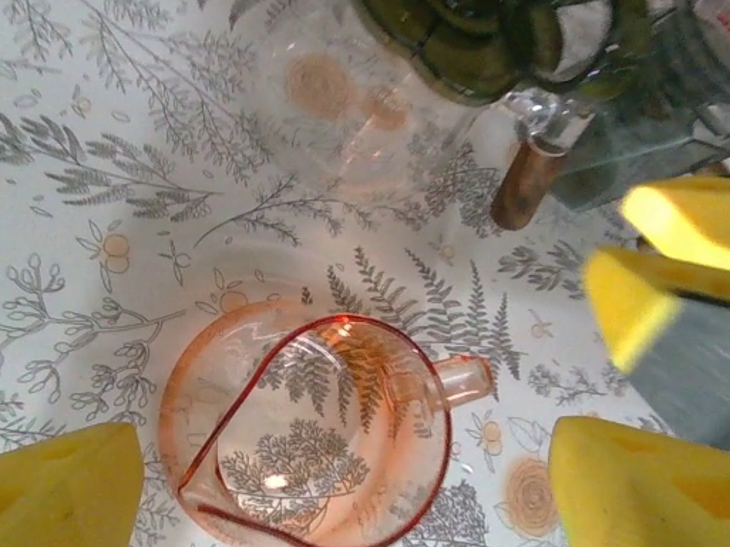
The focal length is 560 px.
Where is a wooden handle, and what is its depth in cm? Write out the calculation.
Position in the image: (534, 170)
Edge pixels: (505, 176), (543, 195)
Apparent size = sqrt((543 - 505)**2 + (195 - 176)**2) = 42 px
True size ~ 2.0 cm
Distance from the camera = focal length * true size / apparent size = 560 * 2.0 / 42 = 26.7 cm
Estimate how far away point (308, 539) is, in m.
0.25
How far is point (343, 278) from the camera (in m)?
0.28
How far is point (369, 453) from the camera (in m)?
0.27
